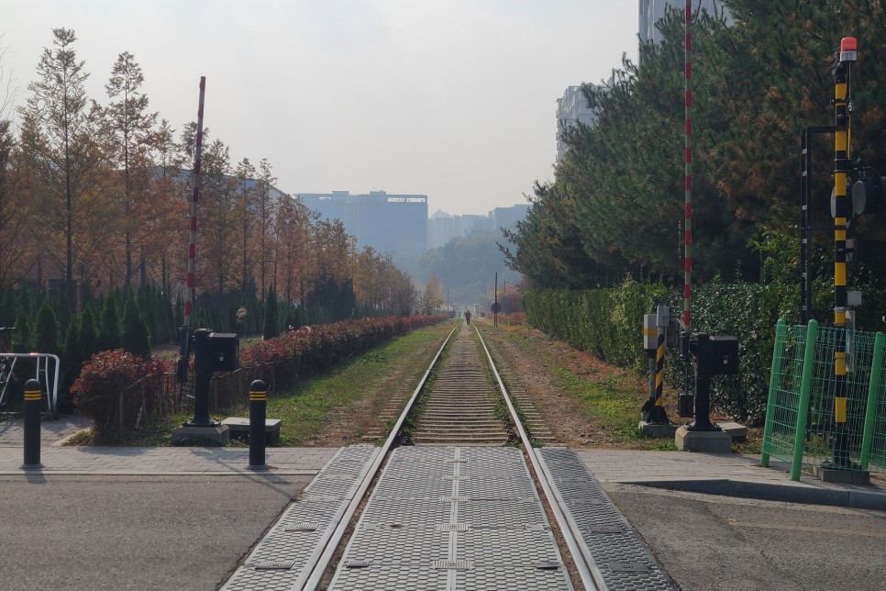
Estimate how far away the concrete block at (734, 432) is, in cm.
1156.2
